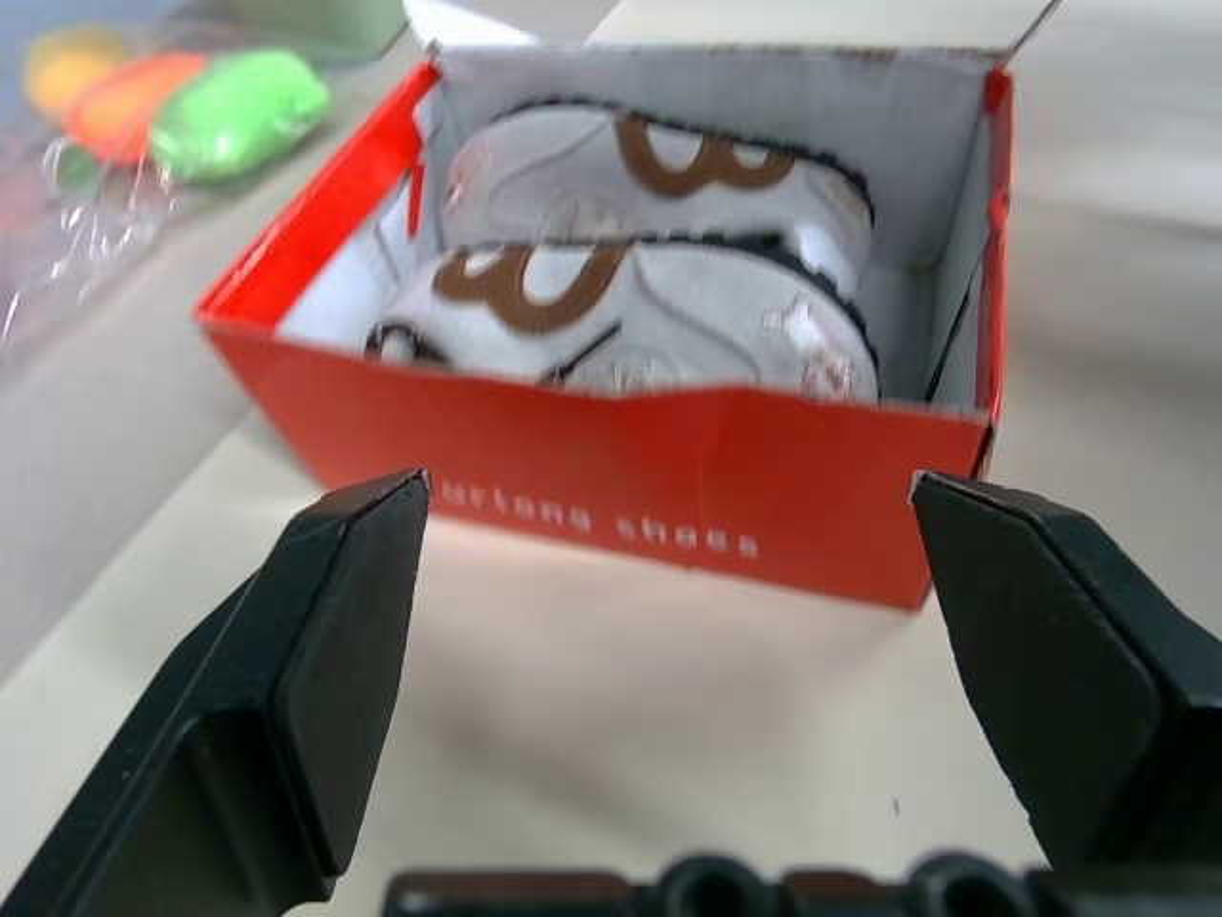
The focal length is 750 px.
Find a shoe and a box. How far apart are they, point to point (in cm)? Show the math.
Shoe: at (646, 314), depth: about 20.2 cm
Box: at (745, 482), depth: about 17.4 cm
Offset in the image plane: about 4.9 cm
Depth offset = 20.2 - 17.4 = 2.8 cm
Straight-line distance = sqrt(offset in the image plane^2 + depth offset^2) = sqrt(4.9^2 + 2.8^2) = 5.6 cm
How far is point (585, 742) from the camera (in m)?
0.185
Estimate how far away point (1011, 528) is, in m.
0.080
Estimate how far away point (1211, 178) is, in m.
0.287
